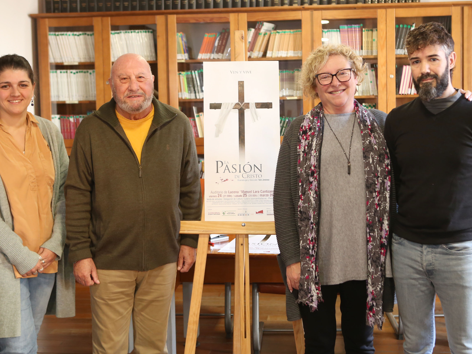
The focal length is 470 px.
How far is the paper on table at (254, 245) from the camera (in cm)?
261.9
